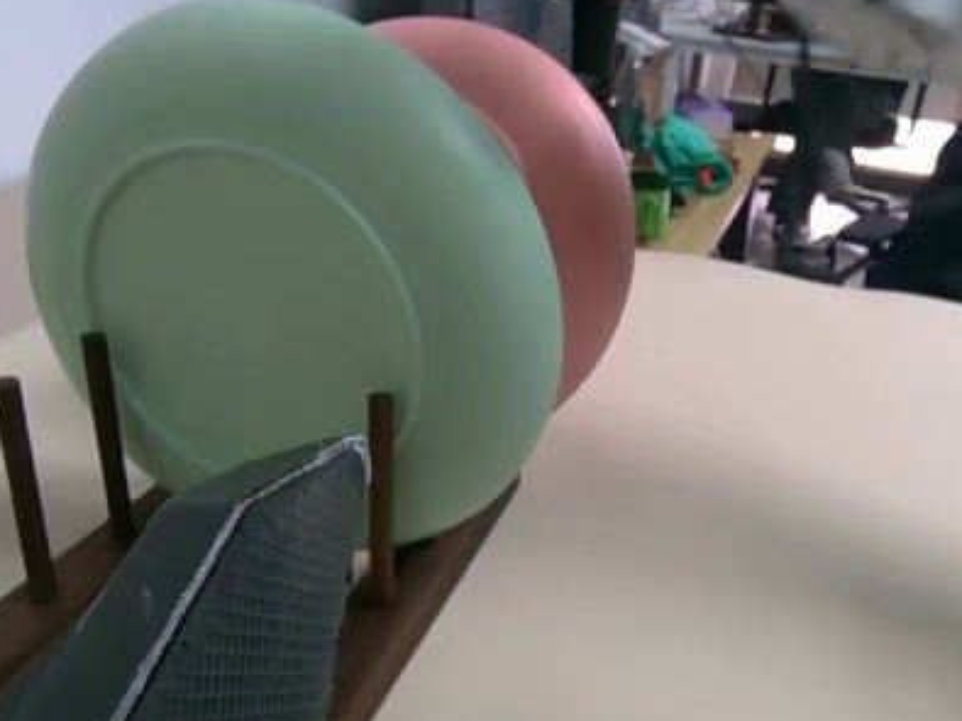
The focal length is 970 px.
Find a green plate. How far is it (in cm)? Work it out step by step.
Position in the image: (291, 228)
Edges: (30, 201), (559, 318)
Size in pixels = √((559 - 30)² + (318 - 201)²) = 542 px
True size ≈ 15.1 cm
Depth = focal length × true size / size in pixels = 970 × 15.1 / 542 = 27.0 cm
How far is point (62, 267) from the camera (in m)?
0.27
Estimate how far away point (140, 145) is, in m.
0.25
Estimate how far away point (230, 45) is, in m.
0.24
